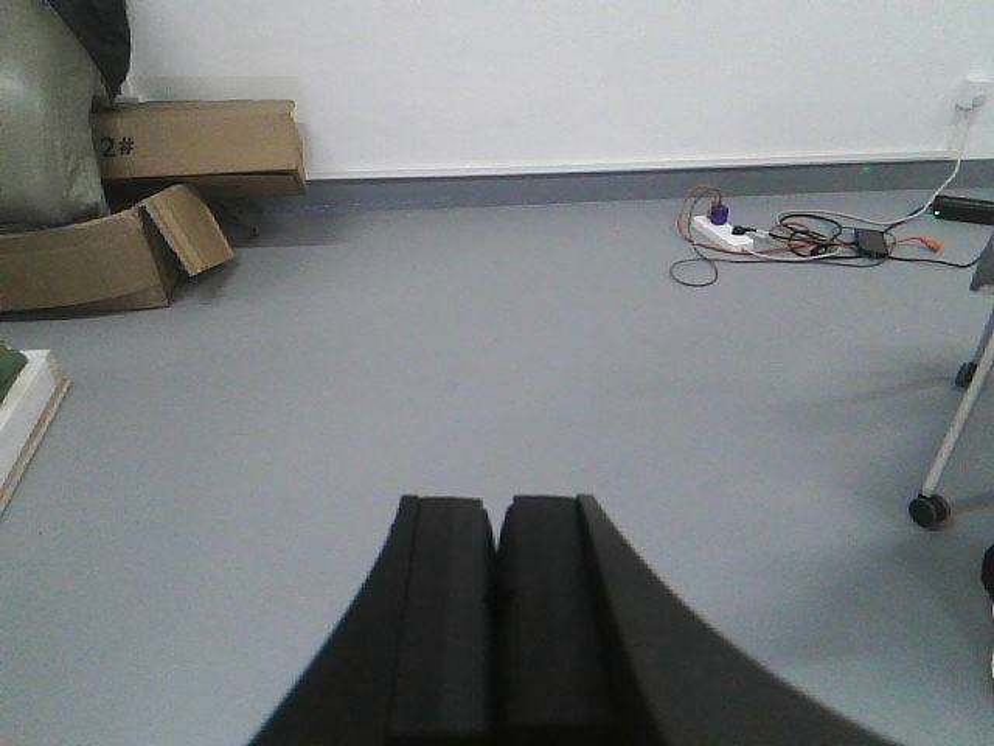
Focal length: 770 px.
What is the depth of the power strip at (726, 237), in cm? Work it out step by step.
Real size ≈ 20.0 cm
Opposite edges: (692, 224), (753, 248)
Size in the image = sqrt((753 - 692)^2 + (248 - 224)^2) = 66 px
Distance from the camera = focal length * real size / size in the image = 770 * 20.0 / 66 = 233.3 cm
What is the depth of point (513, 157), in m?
2.455
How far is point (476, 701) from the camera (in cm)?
8.8
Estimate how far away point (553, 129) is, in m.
2.413
